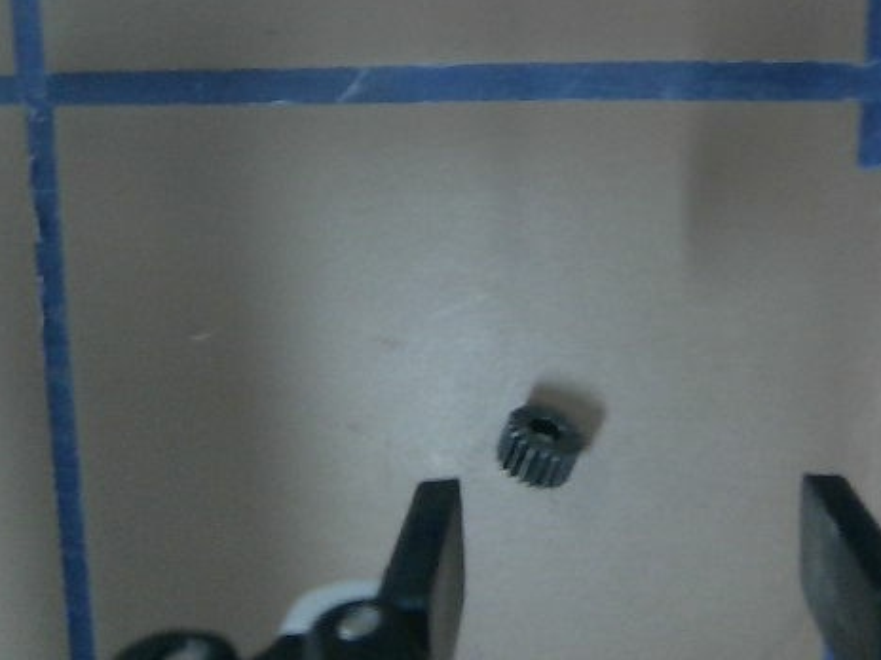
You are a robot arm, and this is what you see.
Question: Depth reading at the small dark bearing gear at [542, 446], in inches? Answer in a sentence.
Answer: From where the picture was taken, the small dark bearing gear at [542, 446] is about 9.6 inches away.

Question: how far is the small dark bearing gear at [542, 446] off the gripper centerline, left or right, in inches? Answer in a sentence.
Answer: The left-right offset of the small dark bearing gear at [542, 446] with respect to the end effector is 0.7 inches to the left.

